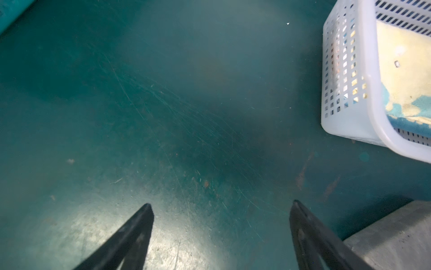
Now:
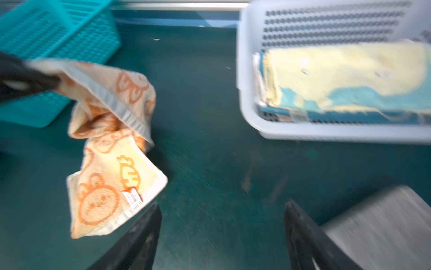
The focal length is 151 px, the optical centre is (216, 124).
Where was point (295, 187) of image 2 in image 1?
[345, 188]
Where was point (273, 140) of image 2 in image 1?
[332, 135]
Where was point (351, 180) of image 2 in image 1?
[392, 187]
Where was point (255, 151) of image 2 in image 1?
[312, 144]
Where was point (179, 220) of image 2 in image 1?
[227, 212]
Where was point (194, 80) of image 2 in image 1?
[244, 28]
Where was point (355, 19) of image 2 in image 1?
out of view
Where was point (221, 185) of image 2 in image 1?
[273, 178]
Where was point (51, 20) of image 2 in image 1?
out of view
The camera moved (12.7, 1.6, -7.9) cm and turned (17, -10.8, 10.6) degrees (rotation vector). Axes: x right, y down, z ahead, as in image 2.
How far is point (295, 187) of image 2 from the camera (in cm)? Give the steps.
In image 1: (345, 188)
Lens distortion: small, but non-square pixels can throw off triangulation
Estimated depth ~ 23.3 cm
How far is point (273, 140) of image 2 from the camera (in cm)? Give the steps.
In image 1: (332, 135)
Lens distortion: small
Without the rotation = (332, 135) rotated by (-17, 10.8, -10.6) degrees = (399, 158)
Parallax in x = 399 - 273 = 126 px
Pixels from centre = 399 - 216 = 183 px
Depth = (focal length * move right - pixels from centre * move ahead) / parallax = (151 * 12.7 - 183 * (-7.9)) / 126 = (1917.7 - (-1445.7)) / 126 = 3363.4 / 126 = 26.7 cm
